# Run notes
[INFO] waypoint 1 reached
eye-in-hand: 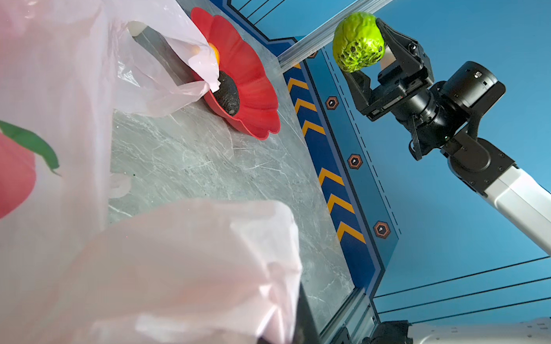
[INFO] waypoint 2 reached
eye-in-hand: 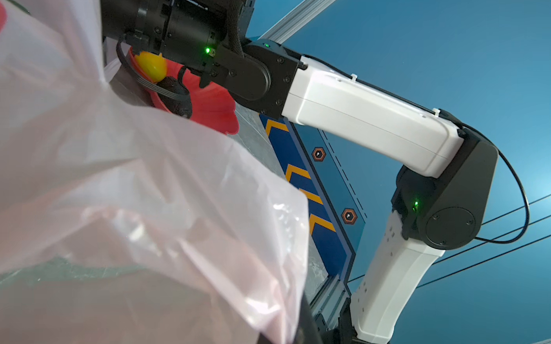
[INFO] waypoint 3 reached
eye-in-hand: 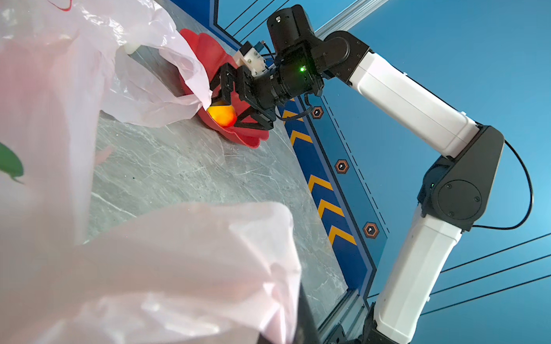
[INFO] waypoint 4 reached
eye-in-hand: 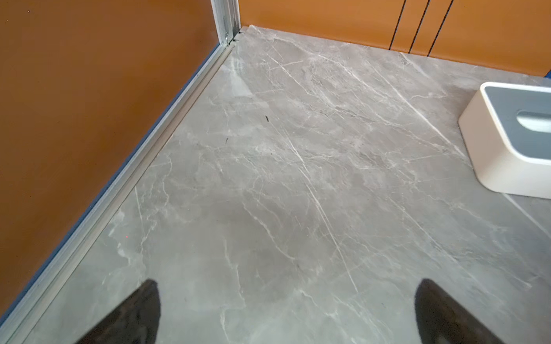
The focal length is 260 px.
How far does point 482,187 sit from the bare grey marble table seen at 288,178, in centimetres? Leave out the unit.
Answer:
23.9
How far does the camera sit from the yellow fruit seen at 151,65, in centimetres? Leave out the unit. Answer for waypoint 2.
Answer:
39.4
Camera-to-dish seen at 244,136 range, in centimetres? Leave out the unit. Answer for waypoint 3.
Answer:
54.9
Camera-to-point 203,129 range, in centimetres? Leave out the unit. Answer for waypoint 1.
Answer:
42.8
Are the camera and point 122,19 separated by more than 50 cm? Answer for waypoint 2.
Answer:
nope
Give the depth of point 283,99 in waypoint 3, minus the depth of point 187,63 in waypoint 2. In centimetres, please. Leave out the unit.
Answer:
18.6
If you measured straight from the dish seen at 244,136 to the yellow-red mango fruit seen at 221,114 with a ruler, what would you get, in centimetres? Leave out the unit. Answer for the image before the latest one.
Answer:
7.7
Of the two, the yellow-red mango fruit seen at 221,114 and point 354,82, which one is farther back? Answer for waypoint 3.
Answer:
yellow-red mango fruit seen at 221,114
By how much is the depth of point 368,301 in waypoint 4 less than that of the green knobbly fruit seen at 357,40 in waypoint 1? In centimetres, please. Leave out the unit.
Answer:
6.0
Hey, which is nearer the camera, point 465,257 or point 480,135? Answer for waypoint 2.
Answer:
point 480,135
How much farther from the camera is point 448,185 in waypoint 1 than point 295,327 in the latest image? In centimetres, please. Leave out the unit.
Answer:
42.3
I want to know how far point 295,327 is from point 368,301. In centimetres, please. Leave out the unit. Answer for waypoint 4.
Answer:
7.2
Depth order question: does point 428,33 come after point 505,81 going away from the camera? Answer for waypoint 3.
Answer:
yep
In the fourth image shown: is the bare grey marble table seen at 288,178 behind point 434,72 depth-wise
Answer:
nope
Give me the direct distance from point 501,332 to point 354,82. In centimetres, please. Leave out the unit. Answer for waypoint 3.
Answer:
66.8
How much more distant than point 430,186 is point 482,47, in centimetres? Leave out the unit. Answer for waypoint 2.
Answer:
35.4
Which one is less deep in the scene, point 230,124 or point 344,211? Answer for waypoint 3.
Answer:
point 230,124
